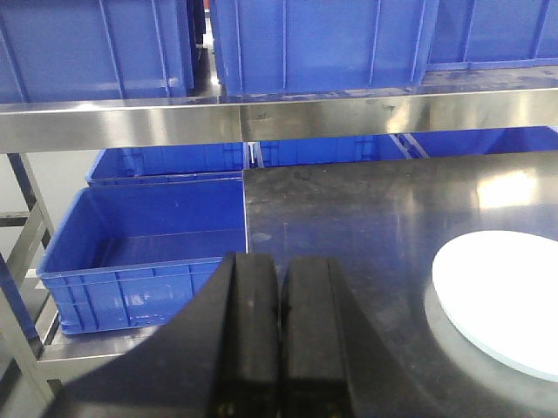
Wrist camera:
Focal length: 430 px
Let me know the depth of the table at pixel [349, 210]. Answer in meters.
I'd estimate 0.546 meters.
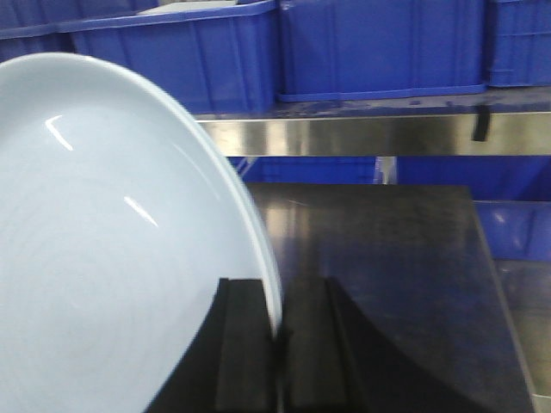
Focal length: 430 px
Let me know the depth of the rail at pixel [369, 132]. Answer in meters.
I'd estimate 0.607 meters.
